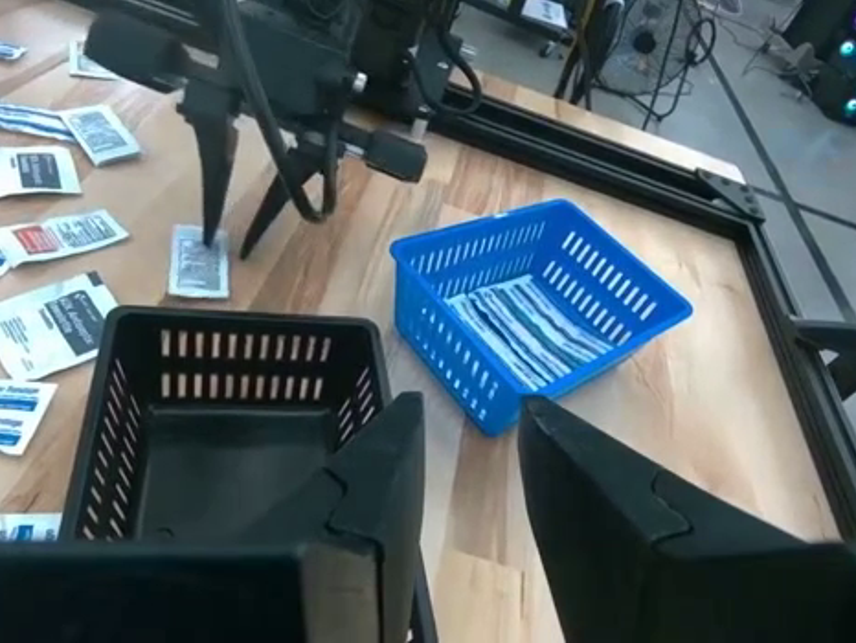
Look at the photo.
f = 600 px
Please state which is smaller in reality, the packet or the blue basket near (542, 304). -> The packet.
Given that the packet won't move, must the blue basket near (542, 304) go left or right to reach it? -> Left.
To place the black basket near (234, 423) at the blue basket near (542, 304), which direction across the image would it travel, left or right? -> Right.
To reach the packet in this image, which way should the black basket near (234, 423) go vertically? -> Up.
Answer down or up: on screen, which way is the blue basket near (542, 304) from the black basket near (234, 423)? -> Up.
